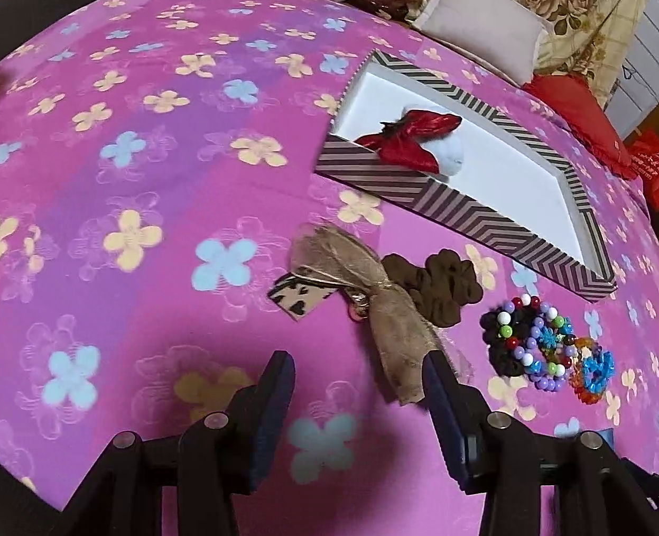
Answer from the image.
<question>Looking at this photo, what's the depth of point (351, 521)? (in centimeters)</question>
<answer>12.6cm</answer>
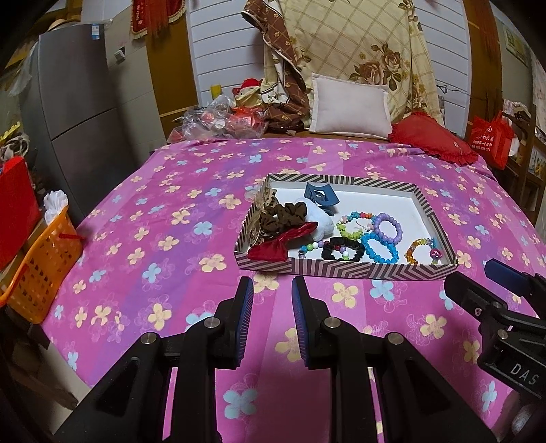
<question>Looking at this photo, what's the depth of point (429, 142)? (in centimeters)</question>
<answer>60.7cm</answer>
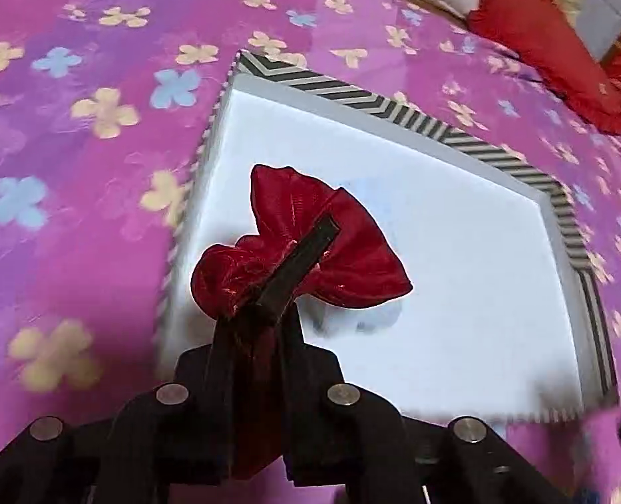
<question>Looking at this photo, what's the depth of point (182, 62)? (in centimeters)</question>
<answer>28.5cm</answer>
